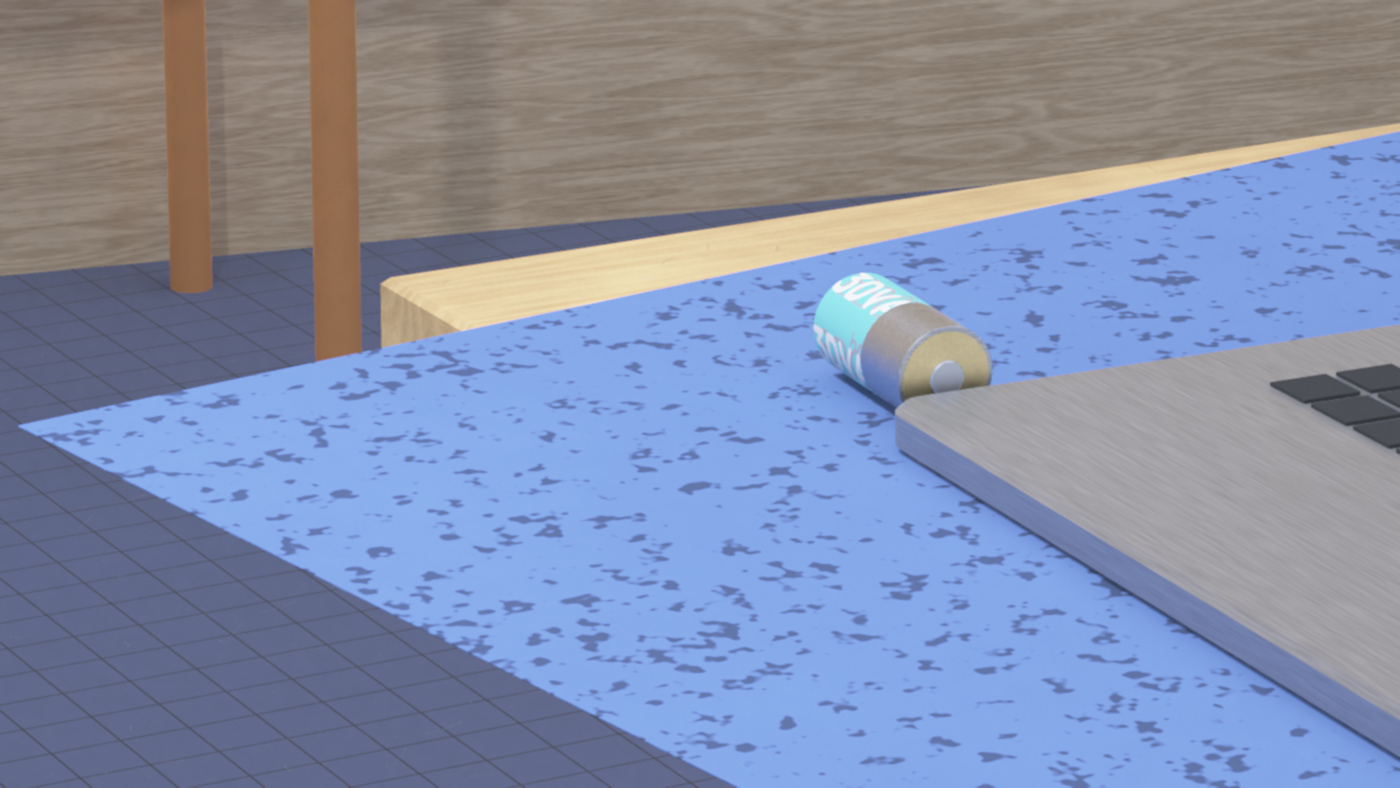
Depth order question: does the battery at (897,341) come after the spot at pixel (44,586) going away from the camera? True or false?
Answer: False.
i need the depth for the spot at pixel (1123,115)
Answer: Approximately 3.9 m.
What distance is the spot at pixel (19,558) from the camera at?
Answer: Approximately 3.2 m.
